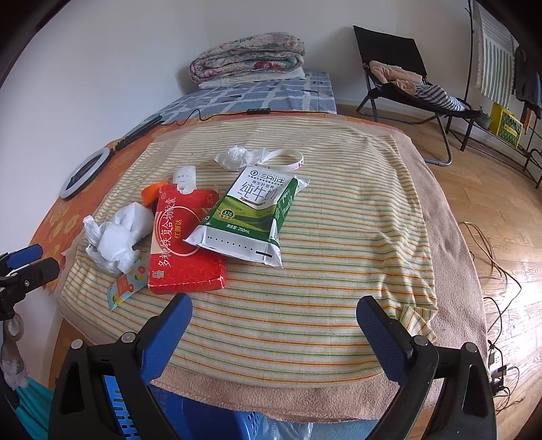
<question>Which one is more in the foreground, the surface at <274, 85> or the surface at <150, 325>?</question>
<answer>the surface at <150, 325></answer>
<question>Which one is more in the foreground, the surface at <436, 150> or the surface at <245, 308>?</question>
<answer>the surface at <245, 308></answer>
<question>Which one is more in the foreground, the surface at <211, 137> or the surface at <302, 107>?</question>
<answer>the surface at <211, 137></answer>
